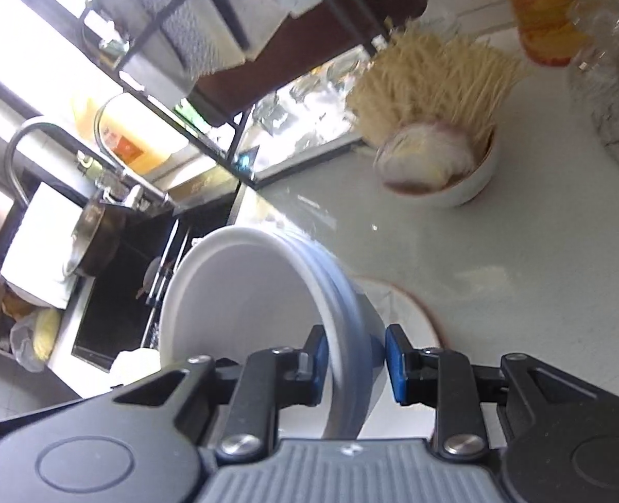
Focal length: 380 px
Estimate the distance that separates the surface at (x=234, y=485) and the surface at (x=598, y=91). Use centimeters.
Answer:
Roughly 31.5 centimeters.
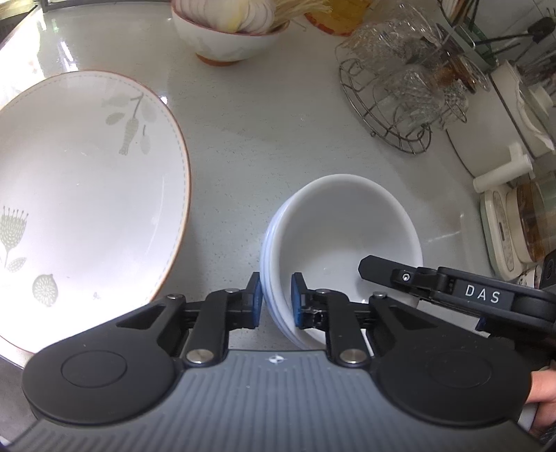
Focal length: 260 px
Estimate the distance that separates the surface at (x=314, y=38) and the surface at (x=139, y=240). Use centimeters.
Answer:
Roughly 35.3 centimeters.
